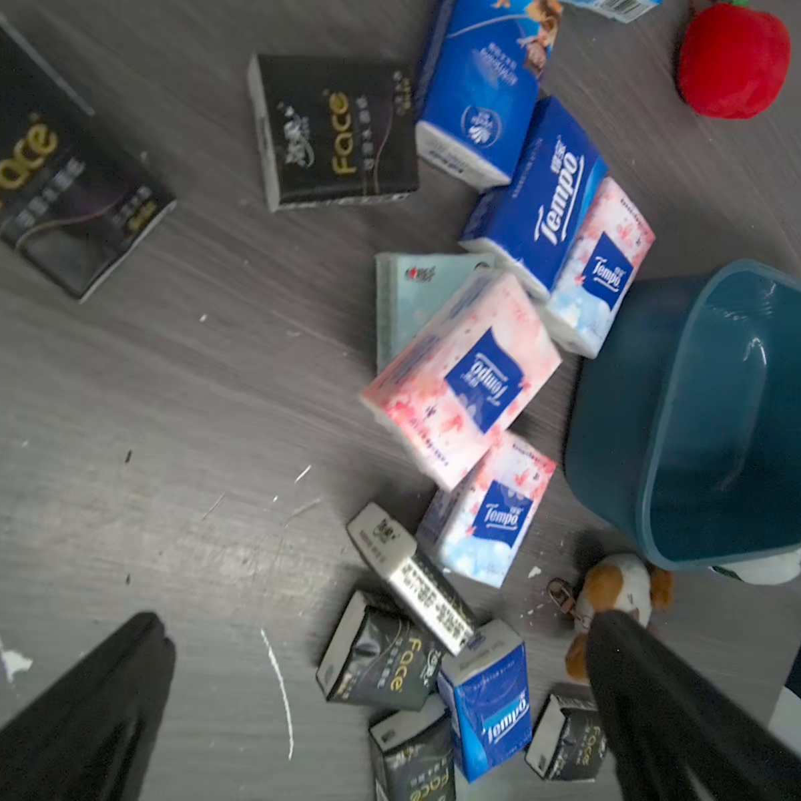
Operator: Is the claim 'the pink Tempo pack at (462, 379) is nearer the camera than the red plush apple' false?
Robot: No
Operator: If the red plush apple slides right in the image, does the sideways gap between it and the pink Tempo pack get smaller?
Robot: No
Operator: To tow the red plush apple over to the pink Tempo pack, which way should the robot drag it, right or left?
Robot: Left
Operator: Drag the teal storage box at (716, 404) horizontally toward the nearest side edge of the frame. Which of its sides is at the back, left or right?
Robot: Left
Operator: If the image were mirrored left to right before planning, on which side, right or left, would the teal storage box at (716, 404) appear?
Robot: Left
